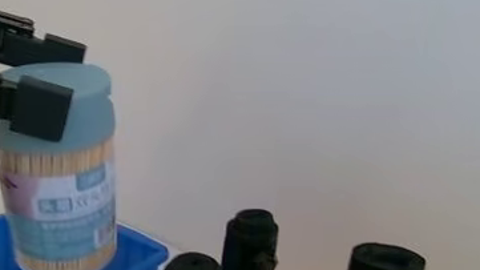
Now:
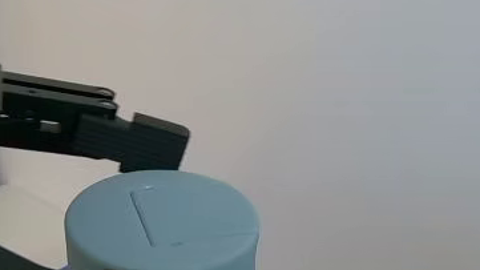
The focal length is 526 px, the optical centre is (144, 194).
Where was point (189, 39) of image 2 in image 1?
[125, 6]
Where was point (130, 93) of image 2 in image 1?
hidden
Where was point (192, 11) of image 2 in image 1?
out of view
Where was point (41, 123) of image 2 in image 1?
out of view
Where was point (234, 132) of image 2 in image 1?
[165, 89]
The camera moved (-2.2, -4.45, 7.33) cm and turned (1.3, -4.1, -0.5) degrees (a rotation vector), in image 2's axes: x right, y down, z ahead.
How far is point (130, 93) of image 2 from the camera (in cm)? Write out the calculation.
Match in image 1: hidden, so can't triangulate
Estimated depth ≈ 61.2 cm
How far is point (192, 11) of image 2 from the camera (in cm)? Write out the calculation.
Match in image 1: out of view, so can't triangulate
Estimated depth ≈ 52.4 cm
